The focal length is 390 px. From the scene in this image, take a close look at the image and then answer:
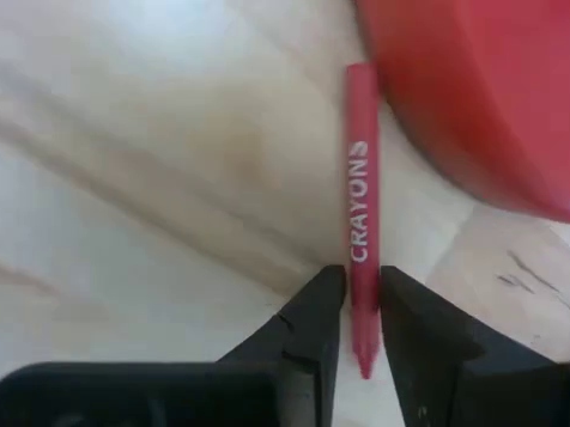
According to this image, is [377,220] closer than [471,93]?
No

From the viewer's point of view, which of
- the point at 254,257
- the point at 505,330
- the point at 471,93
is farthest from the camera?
the point at 505,330

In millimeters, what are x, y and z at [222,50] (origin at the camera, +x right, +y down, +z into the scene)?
(-13, -35, 84)

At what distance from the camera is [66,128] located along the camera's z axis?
8.2 cm

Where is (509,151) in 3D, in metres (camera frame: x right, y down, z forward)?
(0.048, -0.013, 0.079)

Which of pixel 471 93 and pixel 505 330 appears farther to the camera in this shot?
pixel 505 330

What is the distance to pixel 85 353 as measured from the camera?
0.094 meters

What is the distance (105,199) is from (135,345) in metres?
0.036

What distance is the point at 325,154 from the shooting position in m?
0.094

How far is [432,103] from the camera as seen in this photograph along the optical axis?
0.082 meters

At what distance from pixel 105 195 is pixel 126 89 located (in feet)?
0.075

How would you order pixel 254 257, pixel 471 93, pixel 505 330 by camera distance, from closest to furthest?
1. pixel 471 93
2. pixel 254 257
3. pixel 505 330

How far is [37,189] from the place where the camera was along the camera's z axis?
0.084 m

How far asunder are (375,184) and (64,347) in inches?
3.23

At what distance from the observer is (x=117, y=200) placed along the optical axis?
0.088m

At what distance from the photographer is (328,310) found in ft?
0.253

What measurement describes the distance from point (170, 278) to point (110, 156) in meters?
0.030

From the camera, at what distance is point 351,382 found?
111 mm

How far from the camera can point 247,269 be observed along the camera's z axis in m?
0.097

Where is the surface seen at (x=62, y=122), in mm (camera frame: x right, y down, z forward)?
(-44, -18, 82)

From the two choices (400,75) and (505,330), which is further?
(505,330)

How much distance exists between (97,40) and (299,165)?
48mm
